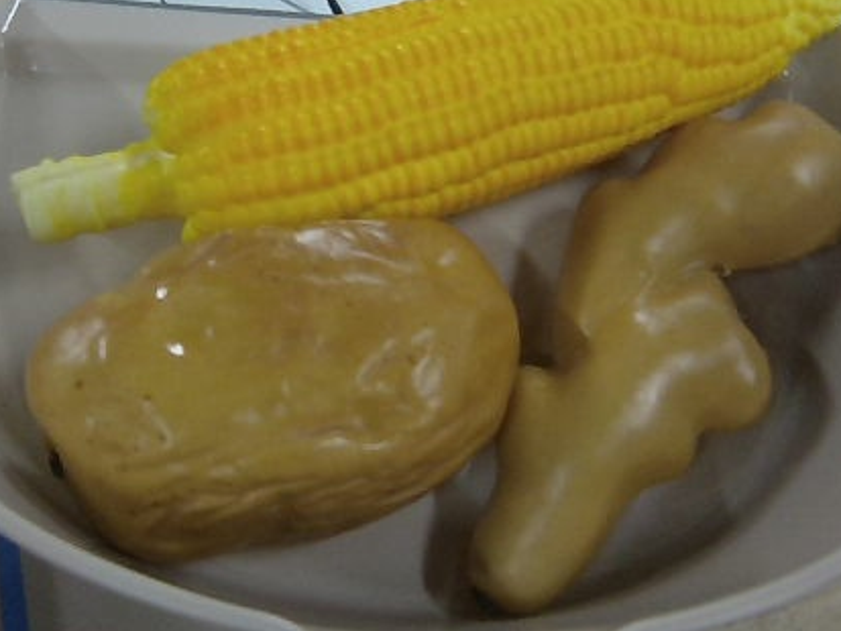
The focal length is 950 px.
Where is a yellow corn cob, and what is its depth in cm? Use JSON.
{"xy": [440, 104], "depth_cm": 18.1}
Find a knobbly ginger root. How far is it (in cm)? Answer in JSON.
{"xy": [660, 363], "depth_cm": 17.6}
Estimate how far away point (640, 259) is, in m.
0.19
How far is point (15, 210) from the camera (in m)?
0.22
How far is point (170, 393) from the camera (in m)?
0.15
